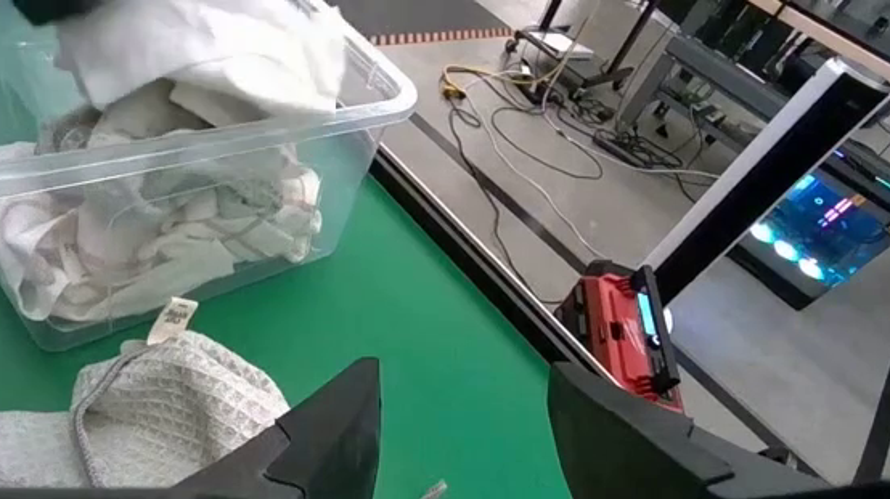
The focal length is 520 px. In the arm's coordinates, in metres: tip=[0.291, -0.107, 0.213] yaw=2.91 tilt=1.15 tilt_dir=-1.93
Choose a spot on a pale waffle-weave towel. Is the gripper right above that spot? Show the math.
Pale waffle-weave towel: at (140, 419)
Going straight down, the gripper lands: below the picture
Gap right in the picture ~ -0.103 m
Gap up in the picture ~ 0.067 m
Picture right, in the arm's axes = (cos(yaw), sin(yaw)) = (cos(2.91), sin(2.91)) = (-0.973, 0.230)
Picture up, in the arm's axes = (-sin(yaw), cos(yaw)) = (-0.230, -0.973)
Move = gap right * picture right + gap up * picture up = -0.103 * (-0.973, 0.230) + 0.067 * (-0.230, -0.973) = (0.085, -0.089) m
Target = tip + move = (0.291, -0.107) + (0.085, -0.089) = (0.376, -0.196) m
Distance to move = sqrt(0.085**2 + (-0.089)**2) = 0.123 m
Lined up (within 0.02 m)? 0.123 >= 0.02, so no
